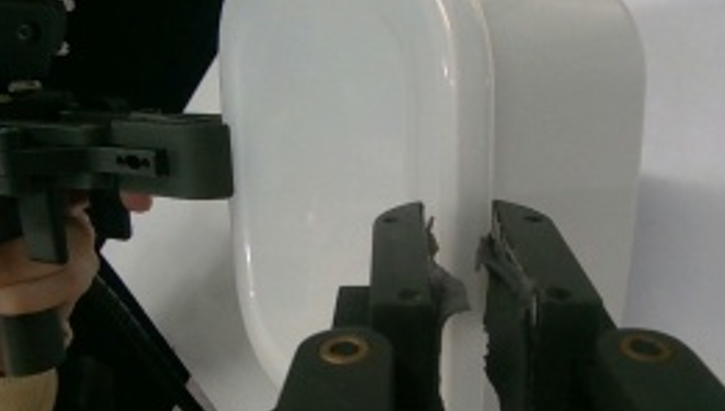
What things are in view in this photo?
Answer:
A white container with a rim, black gripper jaws, another black device, and part of a person's hand are in view.
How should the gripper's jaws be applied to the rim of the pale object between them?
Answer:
Close them gently and evenly.
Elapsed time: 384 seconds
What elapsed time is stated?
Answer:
384 seconds
How far back is the container at (x=348, y=95) relative to pixel (x=573, y=337), as seen by the camera, in cm?
Answer:
Around 7.2cm, I think.
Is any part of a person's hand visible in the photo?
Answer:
Yes, at the left.
What distance is there between pixel (x=290, y=179) and the container at (x=348, y=95), in cm?
Answer:
Looks like 4.3cm.
